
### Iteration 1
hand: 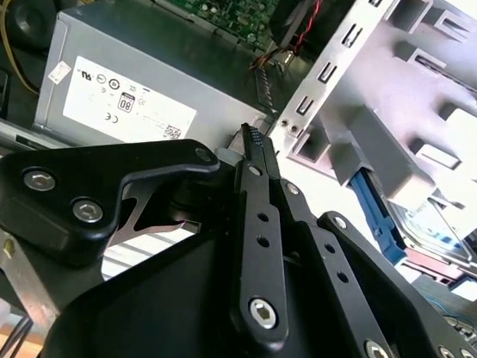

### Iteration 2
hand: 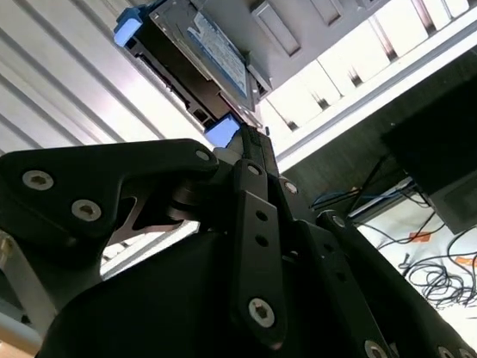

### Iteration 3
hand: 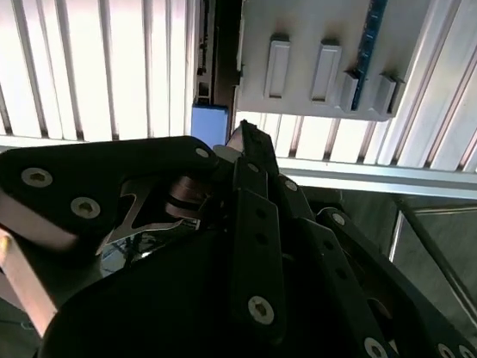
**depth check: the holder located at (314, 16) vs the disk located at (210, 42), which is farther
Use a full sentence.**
In this photo, of the holder located at (314, 16) and the disk located at (210, 42), the more distant one is the holder.

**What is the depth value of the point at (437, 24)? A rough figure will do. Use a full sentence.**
The point at (437, 24) is at a depth of 31cm.

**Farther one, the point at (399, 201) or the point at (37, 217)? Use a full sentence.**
Comparing the point at (399, 201) with the point at (37, 217), the object at greater depth is the point at (399, 201).

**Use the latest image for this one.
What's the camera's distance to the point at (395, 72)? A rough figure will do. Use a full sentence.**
The point at (395, 72) sits 33cm from the camera.

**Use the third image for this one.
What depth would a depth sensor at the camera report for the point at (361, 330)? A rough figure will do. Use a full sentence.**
In camera coordinates, the point at (361, 330) has a depth of 7cm.

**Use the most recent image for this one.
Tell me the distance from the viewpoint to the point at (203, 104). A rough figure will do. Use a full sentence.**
In camera coordinates, the point at (203, 104) has a depth of 19cm.

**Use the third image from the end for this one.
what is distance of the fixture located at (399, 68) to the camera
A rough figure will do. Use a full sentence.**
The camera sees the fixture located at (399, 68) at a depth of 35cm.

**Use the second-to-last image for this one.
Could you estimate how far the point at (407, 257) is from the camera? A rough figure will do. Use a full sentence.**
The depth at the point at (407, 257) is 149cm.

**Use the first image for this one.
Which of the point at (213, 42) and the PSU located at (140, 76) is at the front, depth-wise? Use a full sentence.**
From the camera's viewpoint, the closer of the point at (213, 42) and the PSU located at (140, 76) is the PSU located at (140, 76).

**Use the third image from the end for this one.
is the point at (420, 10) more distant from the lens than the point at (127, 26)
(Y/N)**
Y

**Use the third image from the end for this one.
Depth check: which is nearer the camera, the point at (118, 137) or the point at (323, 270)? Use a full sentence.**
Of the point at (323, 270) and the point at (118, 137), the one nearer the lens is the point at (323, 270).

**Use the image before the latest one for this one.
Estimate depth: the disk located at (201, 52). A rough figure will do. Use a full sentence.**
Measured from the camera, the disk located at (201, 52) is 20cm away.

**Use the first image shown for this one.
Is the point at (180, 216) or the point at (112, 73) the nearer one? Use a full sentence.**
Between the point at (180, 216) and the point at (112, 73), the one more in the foreground is the point at (180, 216).

